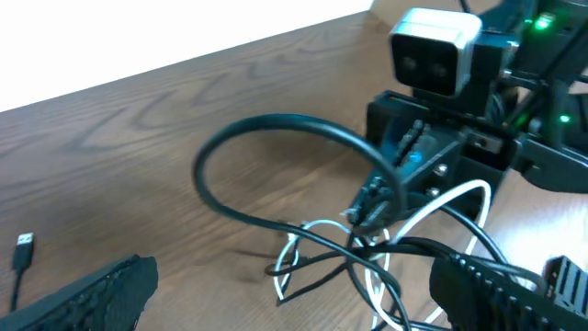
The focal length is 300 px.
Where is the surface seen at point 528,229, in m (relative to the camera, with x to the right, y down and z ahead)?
(0.455, 0.124, 0.578)

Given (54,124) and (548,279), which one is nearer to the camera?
(54,124)

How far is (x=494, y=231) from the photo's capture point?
551mm

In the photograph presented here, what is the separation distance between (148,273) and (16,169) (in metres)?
0.419

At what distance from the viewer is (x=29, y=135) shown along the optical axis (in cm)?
40.5

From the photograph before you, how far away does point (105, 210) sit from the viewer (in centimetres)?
37.8

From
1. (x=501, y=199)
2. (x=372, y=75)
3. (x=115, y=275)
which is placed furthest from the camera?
(x=372, y=75)

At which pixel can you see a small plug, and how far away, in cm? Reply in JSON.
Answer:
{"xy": [26, 248], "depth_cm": 32.6}

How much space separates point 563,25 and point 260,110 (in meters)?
0.437

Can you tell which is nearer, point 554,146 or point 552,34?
point 552,34

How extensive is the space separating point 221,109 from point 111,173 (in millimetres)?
205

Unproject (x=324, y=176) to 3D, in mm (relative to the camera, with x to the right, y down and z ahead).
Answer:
(48, 17, 510)

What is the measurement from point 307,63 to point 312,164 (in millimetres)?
283

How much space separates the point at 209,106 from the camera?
0.528 meters

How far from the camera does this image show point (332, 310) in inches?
15.20

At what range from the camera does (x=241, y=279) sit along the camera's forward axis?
14.83 inches

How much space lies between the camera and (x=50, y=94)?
0.445 metres

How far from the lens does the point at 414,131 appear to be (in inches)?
7.57
